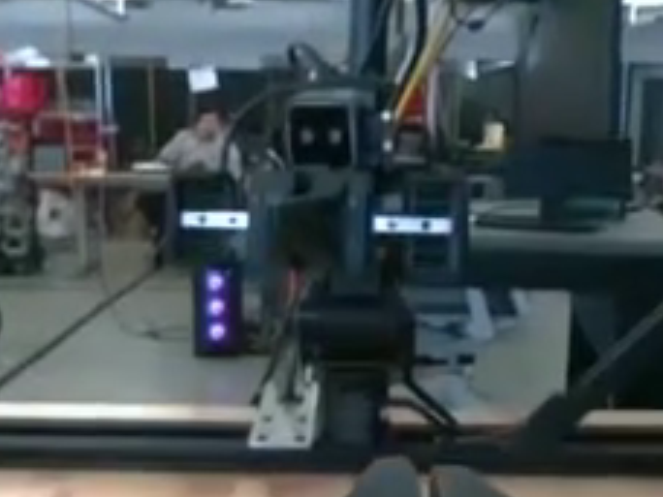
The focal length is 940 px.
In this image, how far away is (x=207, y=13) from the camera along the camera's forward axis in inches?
207.32

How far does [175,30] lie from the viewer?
5294 mm

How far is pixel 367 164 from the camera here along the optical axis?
607 millimetres

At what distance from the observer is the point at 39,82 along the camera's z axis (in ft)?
16.577

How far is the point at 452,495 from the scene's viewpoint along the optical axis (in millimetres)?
95

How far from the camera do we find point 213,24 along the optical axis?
527.9 cm
